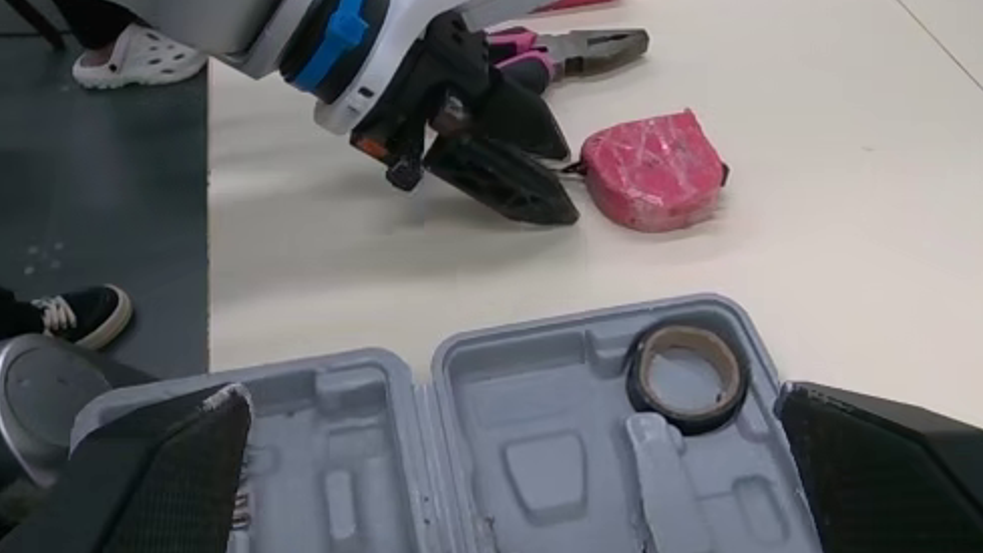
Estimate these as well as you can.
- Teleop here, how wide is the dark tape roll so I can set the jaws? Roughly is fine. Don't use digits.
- four centimetres
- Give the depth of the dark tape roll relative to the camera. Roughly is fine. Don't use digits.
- twenty-nine centimetres
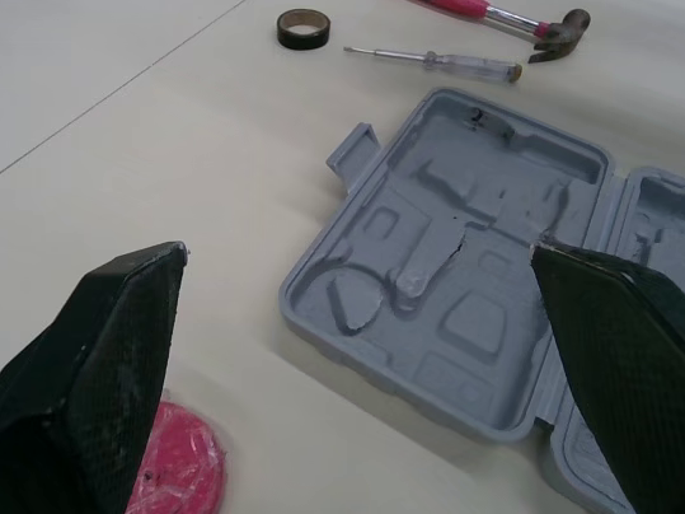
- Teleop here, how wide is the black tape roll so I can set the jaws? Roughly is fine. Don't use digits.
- four centimetres
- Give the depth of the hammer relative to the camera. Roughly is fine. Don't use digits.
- thirty-nine centimetres
